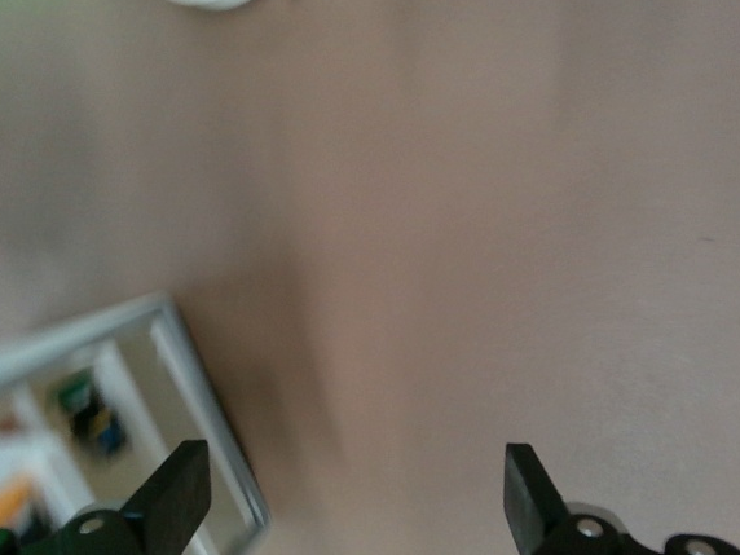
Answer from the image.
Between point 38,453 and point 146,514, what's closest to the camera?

Point 146,514

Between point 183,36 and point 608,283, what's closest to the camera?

Point 608,283

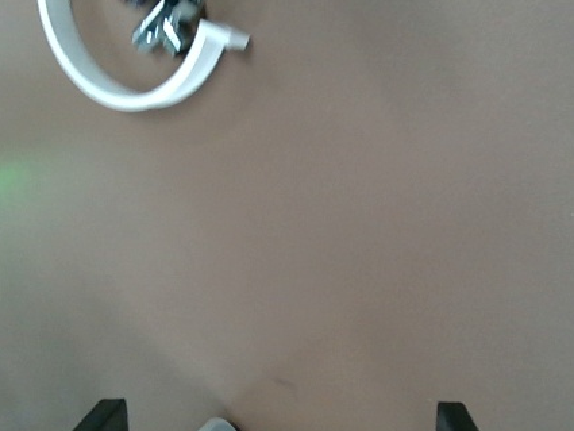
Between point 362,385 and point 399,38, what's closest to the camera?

Point 399,38

